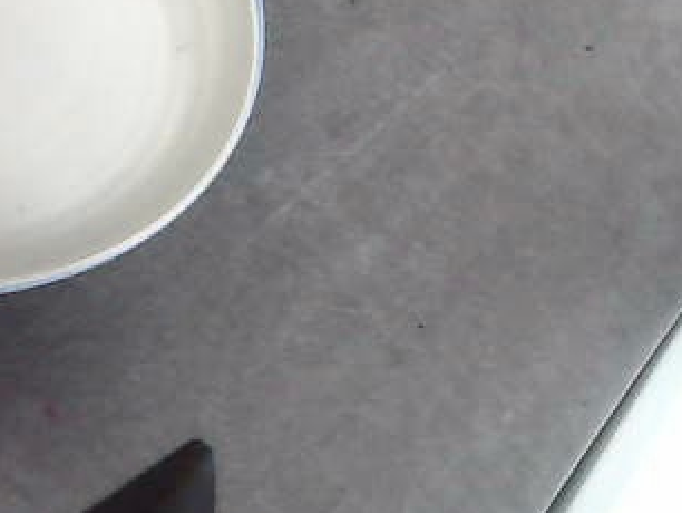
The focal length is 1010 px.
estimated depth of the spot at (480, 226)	38.9 centimeters.
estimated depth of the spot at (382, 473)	34.4 centimeters.
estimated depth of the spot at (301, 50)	37.8 centimeters.
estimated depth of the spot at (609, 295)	40.5 centimeters.
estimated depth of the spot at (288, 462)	33.3 centimeters.
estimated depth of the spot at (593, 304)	40.0 centimeters.
